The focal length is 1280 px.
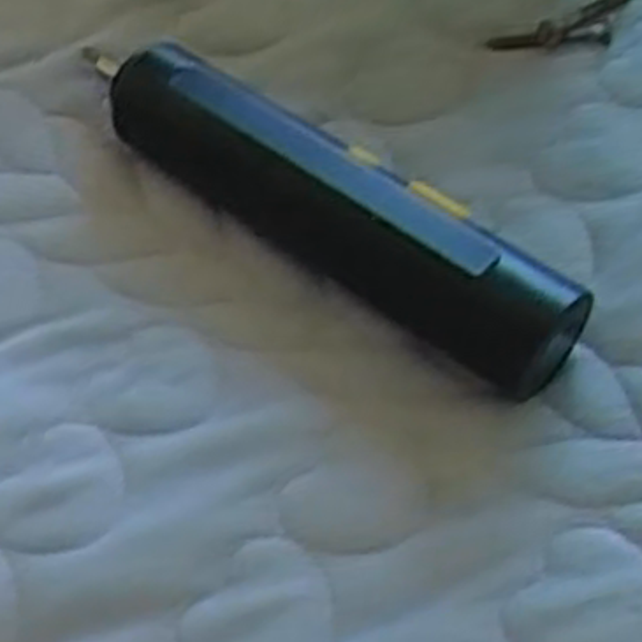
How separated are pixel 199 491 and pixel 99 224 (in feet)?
0.338

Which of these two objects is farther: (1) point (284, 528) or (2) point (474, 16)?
(2) point (474, 16)

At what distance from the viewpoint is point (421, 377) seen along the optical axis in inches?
14.77

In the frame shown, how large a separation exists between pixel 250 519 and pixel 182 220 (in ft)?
0.350

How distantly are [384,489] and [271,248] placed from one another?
8.5 cm

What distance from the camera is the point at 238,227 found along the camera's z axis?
1.311ft

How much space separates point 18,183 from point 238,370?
103mm

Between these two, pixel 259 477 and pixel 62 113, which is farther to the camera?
pixel 62 113

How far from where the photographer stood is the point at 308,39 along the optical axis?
447 mm

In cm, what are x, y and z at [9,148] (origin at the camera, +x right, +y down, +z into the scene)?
(-10.3, -5.7, 42.0)

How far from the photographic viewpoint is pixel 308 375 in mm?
375

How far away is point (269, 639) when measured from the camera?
33.0cm

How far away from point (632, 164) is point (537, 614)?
6.03 inches

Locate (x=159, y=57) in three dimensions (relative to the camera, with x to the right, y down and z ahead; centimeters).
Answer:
(-5.0, -8.2, 39.8)

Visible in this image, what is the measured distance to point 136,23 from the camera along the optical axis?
447 mm

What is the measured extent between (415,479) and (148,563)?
0.078m

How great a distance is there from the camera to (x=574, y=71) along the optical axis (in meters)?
0.436

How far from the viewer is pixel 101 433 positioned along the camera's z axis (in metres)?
0.357

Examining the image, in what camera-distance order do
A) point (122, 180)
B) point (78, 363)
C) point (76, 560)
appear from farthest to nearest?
1. point (122, 180)
2. point (78, 363)
3. point (76, 560)

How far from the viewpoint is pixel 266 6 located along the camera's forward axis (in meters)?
0.453

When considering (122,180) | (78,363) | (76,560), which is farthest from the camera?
(122,180)

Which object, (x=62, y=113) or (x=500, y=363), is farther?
(x=62, y=113)

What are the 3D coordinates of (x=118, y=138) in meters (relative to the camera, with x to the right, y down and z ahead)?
(-0.066, -0.060, 0.418)
